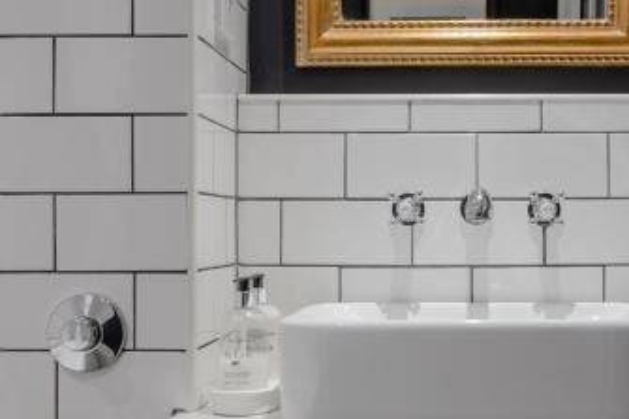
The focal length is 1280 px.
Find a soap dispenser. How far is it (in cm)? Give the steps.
Pixel: (246, 357)
Edges: (241, 414), (252, 277)
Apparent size = √((252 - 241)² + (414 - 277)²) = 137 px
Physical size ≈ 18.8 cm
Depth = focal length × physical size / apparent size = 1280 × 18.8 / 137 = 175.6 cm
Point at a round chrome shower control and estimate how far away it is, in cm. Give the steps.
Pixel: (85, 333)
Edges: (49, 342), (122, 324)
Apparent size = √((122 - 49)² + (342 - 324)²) = 75 px
Physical size ≈ 10.3 cm
Depth = focal length × physical size / apparent size = 1280 × 10.3 / 75 = 175.8 cm
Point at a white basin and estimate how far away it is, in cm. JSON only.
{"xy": [477, 363], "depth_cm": 161.6}
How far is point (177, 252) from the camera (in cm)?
173.8
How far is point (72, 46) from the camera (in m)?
1.736
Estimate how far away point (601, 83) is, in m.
2.031
